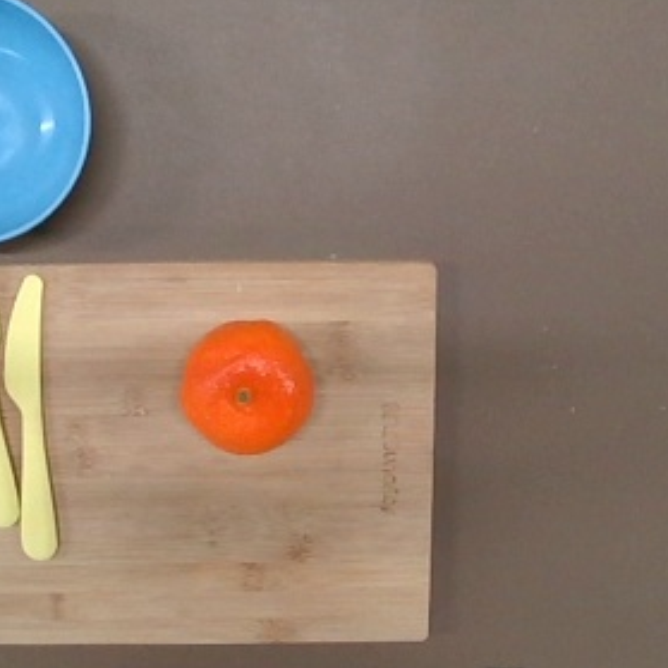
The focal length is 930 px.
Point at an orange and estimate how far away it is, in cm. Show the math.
Pixel: (250, 384)
Endpoints: (249, 322), (249, 453)
Apparent size = 453 - 322 = 131 px
Physical size ≈ 7.2 cm
Depth = focal length * physical size / apparent size = 930 * 7.2 / 131 = 51.1 cm
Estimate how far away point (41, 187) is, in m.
0.523
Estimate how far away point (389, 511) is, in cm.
56.5
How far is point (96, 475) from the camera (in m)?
0.561
